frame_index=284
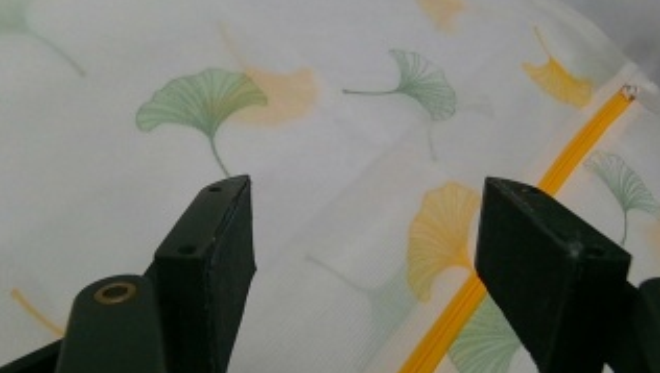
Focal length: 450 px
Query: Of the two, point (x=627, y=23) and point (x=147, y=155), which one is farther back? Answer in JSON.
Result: {"estimate": "point (x=627, y=23)"}
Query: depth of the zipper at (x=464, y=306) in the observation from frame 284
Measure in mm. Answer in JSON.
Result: {"estimate_mm": 187}
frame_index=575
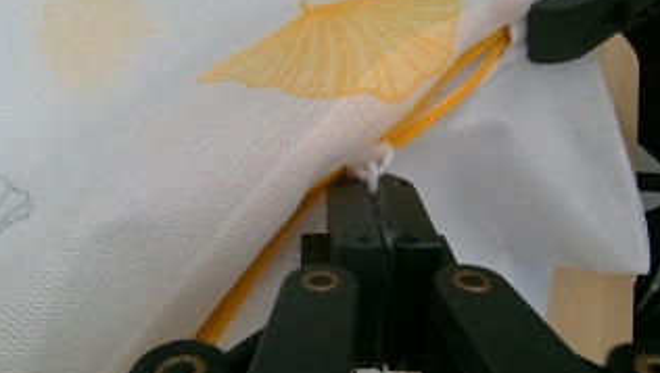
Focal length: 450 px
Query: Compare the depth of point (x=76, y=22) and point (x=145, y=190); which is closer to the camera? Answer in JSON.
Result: {"estimate": "point (x=145, y=190)"}
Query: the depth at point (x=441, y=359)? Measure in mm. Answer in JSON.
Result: {"estimate_mm": 71}
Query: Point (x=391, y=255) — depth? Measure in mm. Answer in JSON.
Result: {"estimate_mm": 81}
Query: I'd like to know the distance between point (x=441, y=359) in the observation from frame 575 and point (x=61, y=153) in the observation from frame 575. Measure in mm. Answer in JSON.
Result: {"estimate_mm": 105}
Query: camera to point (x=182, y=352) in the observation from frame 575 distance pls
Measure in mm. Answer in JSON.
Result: {"estimate_mm": 60}
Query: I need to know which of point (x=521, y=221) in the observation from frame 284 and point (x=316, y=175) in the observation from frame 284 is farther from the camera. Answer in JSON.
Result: {"estimate": "point (x=316, y=175) in the observation from frame 284"}
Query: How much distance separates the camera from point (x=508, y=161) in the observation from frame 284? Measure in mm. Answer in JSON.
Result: {"estimate_mm": 232}
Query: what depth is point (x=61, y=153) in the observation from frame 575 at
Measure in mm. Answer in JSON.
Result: {"estimate_mm": 116}
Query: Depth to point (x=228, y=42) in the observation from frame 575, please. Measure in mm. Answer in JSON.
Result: {"estimate_mm": 147}
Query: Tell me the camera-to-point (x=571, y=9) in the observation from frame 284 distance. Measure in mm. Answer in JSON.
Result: {"estimate_mm": 314}
